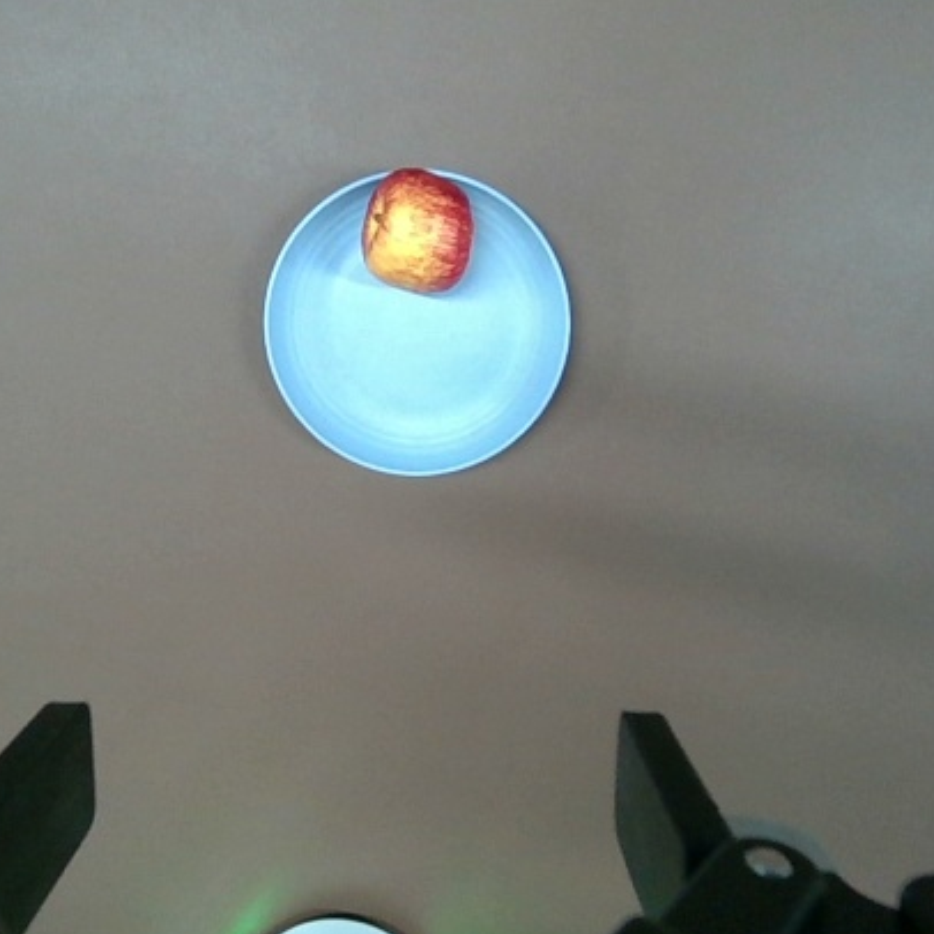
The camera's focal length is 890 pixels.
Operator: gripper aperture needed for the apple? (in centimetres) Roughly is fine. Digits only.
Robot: 7
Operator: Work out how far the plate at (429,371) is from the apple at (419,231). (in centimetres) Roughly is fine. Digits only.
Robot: 11
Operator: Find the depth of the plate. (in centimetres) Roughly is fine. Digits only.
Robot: 61
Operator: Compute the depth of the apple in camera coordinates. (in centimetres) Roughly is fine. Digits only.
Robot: 53
